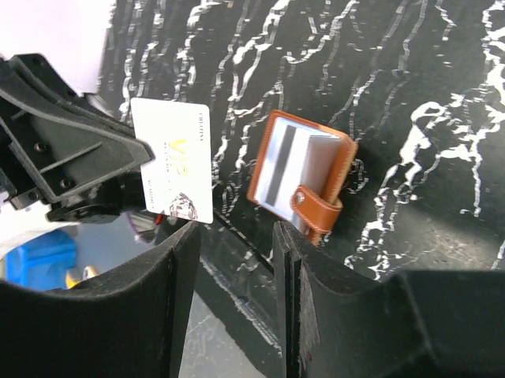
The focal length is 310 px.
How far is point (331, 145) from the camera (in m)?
0.23
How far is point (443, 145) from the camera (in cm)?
23.1
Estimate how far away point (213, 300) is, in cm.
42.1
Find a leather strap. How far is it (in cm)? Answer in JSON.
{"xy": [319, 214], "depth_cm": 21.5}
